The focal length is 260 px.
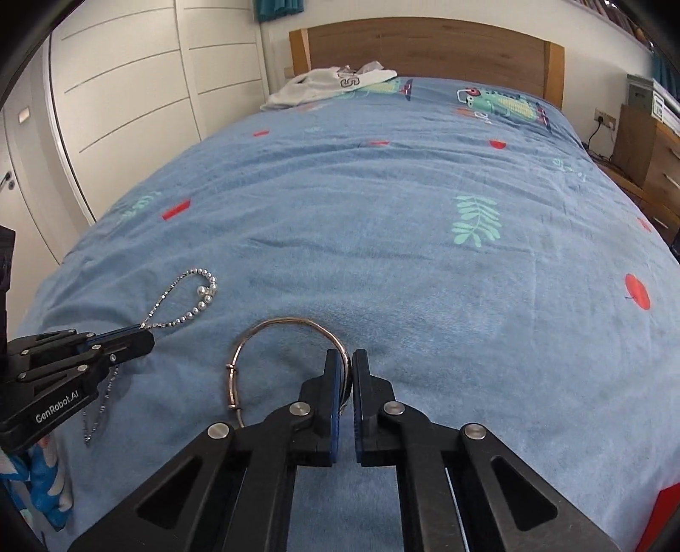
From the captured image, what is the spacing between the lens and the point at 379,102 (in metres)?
0.725

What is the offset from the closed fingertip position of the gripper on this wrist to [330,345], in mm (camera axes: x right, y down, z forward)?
(-9, -6, 11)

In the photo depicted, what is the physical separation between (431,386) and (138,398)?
0.583ft

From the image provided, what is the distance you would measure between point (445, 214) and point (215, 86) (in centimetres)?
152.9

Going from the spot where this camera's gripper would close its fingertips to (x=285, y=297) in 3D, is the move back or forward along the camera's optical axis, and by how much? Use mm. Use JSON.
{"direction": "forward", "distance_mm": 36}

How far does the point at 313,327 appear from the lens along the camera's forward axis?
0.484 feet

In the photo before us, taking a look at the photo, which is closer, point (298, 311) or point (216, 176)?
point (298, 311)

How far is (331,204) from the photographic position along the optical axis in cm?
24.1

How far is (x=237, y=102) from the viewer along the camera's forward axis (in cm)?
118.8

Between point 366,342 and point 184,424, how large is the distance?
11.4 centimetres

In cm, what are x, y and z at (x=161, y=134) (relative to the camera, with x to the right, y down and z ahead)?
(-85.1, -71.9, 82.5)

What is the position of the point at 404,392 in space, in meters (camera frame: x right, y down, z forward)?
(0.029, 0.050, 0.118)

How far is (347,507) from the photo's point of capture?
8.3cm

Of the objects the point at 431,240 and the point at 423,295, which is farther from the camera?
the point at 431,240

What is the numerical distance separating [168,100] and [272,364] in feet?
4.503

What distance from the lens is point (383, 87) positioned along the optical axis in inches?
32.96

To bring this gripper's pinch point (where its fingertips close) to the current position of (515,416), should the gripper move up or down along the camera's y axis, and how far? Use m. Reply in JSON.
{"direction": "down", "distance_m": 0.027}

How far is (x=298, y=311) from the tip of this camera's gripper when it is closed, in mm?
46

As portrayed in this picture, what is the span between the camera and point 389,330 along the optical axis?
143mm

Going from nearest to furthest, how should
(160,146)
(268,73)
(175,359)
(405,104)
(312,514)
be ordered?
1. (312,514)
2. (175,359)
3. (405,104)
4. (160,146)
5. (268,73)

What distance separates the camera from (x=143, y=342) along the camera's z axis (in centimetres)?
13.6

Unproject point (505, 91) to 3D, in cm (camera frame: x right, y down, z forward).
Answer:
(66.8, -82.7, 70.1)

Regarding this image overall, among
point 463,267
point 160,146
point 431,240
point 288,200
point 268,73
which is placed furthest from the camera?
point 268,73

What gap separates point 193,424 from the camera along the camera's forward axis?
11.2 centimetres

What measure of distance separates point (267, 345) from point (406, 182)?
0.224m

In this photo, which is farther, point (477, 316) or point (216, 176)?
point (216, 176)

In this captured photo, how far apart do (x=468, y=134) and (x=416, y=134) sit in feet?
0.421
